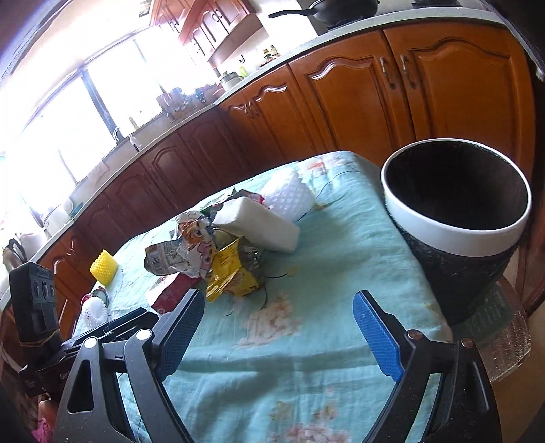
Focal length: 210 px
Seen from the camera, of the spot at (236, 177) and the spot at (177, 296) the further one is the spot at (236, 177).
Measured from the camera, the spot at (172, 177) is 134.8 centimetres away.
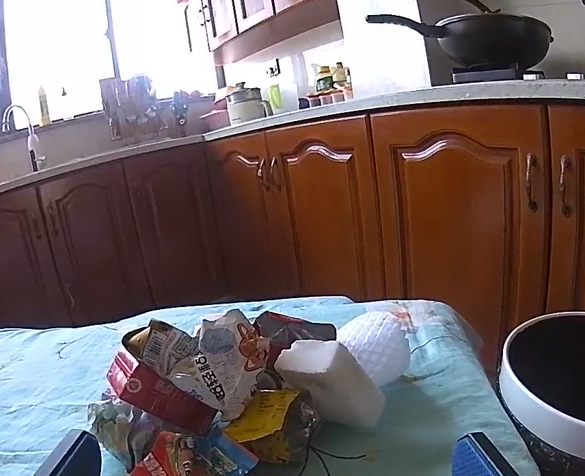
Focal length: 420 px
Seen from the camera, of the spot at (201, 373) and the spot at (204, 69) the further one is the spot at (204, 69).
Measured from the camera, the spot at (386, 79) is 125.5 centimetres away.
